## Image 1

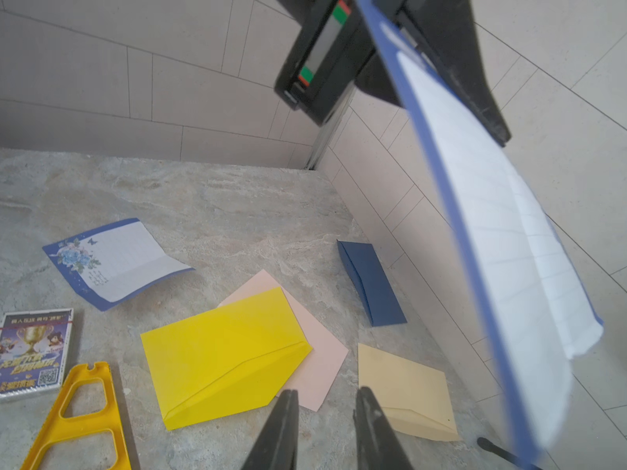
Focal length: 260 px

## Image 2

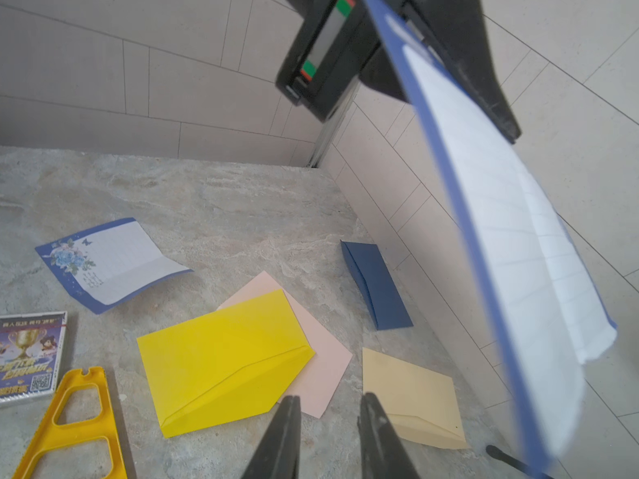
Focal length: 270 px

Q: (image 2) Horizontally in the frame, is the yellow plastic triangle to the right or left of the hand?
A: left
